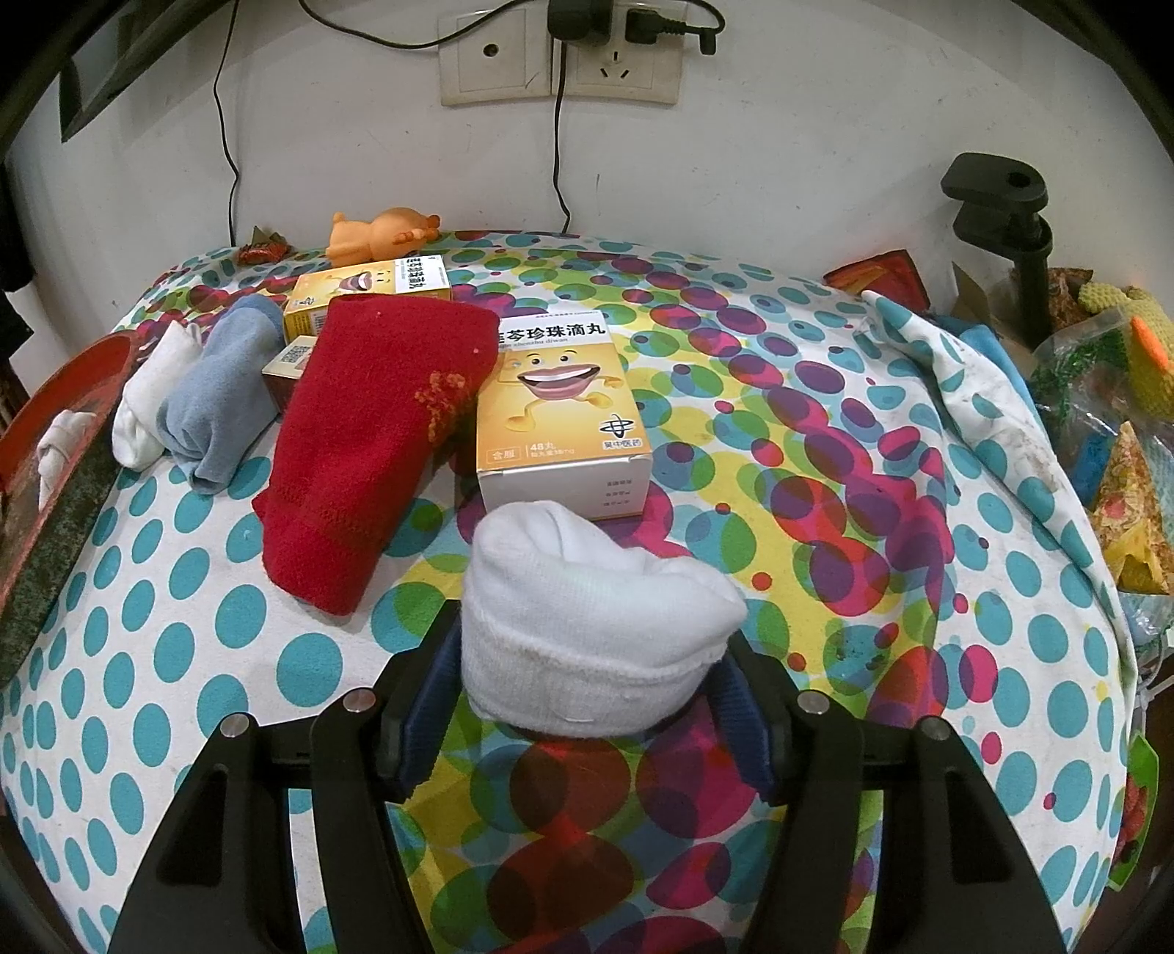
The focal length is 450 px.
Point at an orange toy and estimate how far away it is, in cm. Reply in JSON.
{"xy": [377, 230], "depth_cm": 24.0}
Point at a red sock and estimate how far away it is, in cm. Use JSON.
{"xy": [374, 432], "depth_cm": 11.6}
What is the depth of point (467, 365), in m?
0.132
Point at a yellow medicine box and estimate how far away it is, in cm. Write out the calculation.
Pixel: (560, 411)
Endpoints: (476, 415), (639, 415)
Size in the image = 639 - 476 = 163 px
Physical size ≈ 5.0 cm
Depth = focal length * physical size / size in the image = 450 * 5.0 / 163 = 13.8 cm
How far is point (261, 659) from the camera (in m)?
0.110
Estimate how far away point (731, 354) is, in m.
0.210
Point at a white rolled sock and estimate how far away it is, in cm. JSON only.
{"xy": [588, 588], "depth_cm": 7.7}
